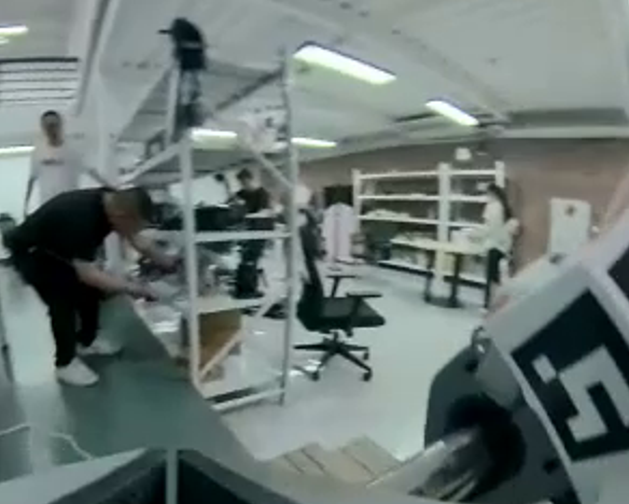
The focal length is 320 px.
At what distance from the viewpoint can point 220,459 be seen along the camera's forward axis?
941 mm

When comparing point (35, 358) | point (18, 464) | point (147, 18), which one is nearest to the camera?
point (18, 464)

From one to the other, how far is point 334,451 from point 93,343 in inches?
56.40

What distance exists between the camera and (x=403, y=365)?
2.63 metres

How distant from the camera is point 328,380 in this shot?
2261 mm

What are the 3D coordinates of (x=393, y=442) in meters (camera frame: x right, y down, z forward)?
(0.483, 0.981, 1.676)

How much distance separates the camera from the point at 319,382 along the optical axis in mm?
2203

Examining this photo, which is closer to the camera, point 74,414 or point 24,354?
point 74,414

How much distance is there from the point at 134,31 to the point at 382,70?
234.0 centimetres

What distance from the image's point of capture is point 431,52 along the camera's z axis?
3.57m

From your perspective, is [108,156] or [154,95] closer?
[154,95]

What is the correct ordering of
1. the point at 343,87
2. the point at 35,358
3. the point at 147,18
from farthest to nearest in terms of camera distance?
the point at 343,87 → the point at 147,18 → the point at 35,358

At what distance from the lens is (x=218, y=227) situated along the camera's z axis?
1.62 m

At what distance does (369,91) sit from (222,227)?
401.9 cm

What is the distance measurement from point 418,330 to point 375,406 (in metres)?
1.61

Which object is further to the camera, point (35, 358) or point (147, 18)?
point (147, 18)

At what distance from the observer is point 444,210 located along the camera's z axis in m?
5.71

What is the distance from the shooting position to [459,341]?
3276mm

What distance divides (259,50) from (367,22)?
3.758 feet

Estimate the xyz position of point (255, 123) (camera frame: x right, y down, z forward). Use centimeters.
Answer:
(-26.8, -66.2, 164.7)

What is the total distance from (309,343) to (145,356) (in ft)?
4.84

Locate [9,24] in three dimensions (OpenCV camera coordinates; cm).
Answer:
(-618.2, -578.8, 455.1)

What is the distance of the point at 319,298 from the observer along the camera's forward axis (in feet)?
7.48
